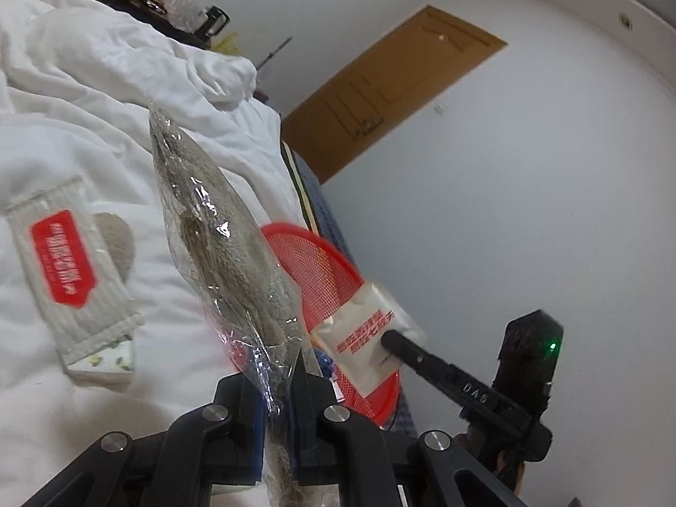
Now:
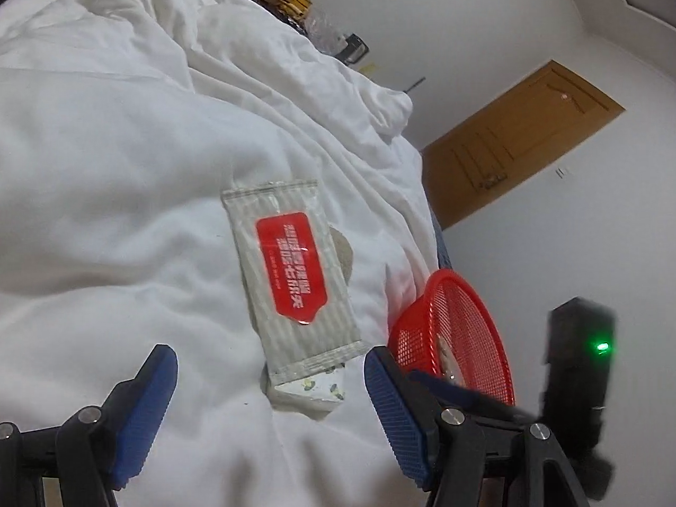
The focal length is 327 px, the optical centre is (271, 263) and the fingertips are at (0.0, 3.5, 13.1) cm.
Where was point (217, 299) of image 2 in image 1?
[2, 300]
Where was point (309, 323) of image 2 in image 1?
[83, 306]
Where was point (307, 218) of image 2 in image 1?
[71, 213]
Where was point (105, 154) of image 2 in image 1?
out of view
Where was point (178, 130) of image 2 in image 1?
out of view
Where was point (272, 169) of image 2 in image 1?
[51, 174]
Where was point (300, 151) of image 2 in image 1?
[95, 146]
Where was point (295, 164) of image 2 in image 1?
[86, 160]
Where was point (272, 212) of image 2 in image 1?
[43, 215]
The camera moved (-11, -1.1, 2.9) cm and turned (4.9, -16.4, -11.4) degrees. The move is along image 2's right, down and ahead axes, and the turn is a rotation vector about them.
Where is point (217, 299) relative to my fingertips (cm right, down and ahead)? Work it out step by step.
Same point in image 1: (2, 300)
Lens distortion: too large to triangulate
Estimated depth ≈ 19.7 cm
Right of the camera = (x - centre x) * depth / focal length = (217 - 271) * 19.7 / 327 = -3.3 cm
Down from the camera = (y - centre y) * depth / focal length = (299 - 263) * 19.7 / 327 = 2.2 cm
From the fingertips = (right, down, depth) - fingertips = (-3.3, 2.2, 19.7) - (0.0, 3.5, 13.1) = (-3.3, -1.3, 6.6) cm
Is that point where the fingertips would close? no
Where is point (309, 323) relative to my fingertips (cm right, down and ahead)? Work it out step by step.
Same point in image 1: (83, 306)
Lens distortion: too large to triangulate
Estimated depth ≈ 22.5 cm
Right of the camera = (x - centre x) * depth / focal length = (309 - 271) * 22.5 / 327 = 2.6 cm
Down from the camera = (y - centre y) * depth / focal length = (323 - 263) * 22.5 / 327 = 4.1 cm
From the fingertips = (right, down, depth) - fingertips = (2.6, 4.1, 22.5) - (0.0, 3.5, 13.1) = (2.6, 0.6, 9.4) cm
Is that point where the fingertips would close? no
